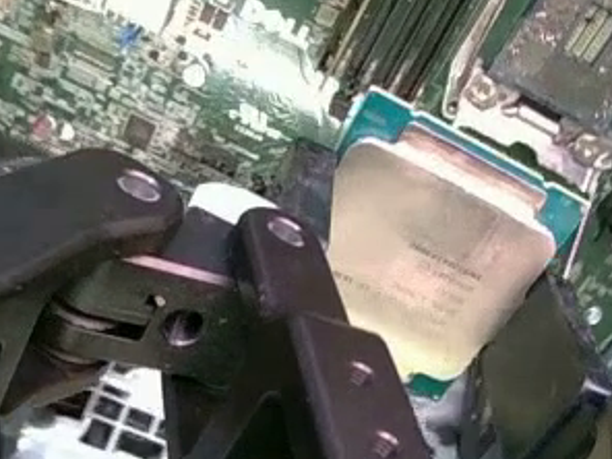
Tell me if point (509, 65) is beyond 200 mm from the camera. Write 1 for yes and 0 for no.
Answer:
1
how far behind point (557, 304), depth-wise, is point (125, 453) (mm)? Roughly is fine.
Answer:
177 mm.
I want to know how far the open socket at pixel (596, 19) is from the camera. [mm] Roughly is fine.
Answer:
289 mm.
What's the camera depth reading for the cpu at pixel (437, 255) (mm)? Roughly is fine.
Answer:
146 mm.
Is it the case that point (478, 195) is closer to the camera than point (145, 414)? Write 1 for yes and 0 for no.
Answer:
1
Estimate depth: point (362, 234). [mm] Roughly is fine.
Answer:
145 mm.
Depth estimate for point (89, 307), please. [mm] Roughly is fine.
Answer:
100 mm.
